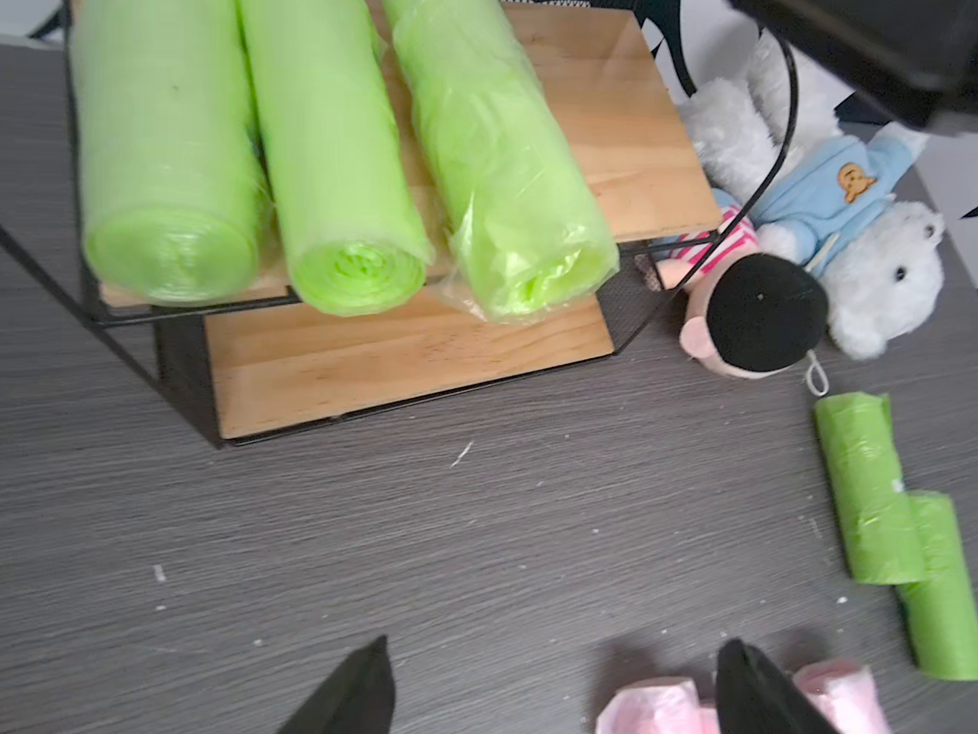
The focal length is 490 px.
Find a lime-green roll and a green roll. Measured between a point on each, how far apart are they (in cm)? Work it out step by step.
Lime-green roll: pixel (358, 247), depth ≈ 16.2 cm
Green roll: pixel (529, 232), depth ≈ 18.1 cm
Gap across the image ≈ 5.7 cm
Depth gap = 18.1 - 16.2 = 1.9 cm
Total distance = √(gap across the image² + depth gap²) = √(5.7² + 1.9²) = 6.0 cm
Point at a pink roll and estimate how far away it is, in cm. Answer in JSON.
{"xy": [838, 685], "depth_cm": 33.9}
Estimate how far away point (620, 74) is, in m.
0.291
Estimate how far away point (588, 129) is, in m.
0.267
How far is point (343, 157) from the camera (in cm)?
16.2
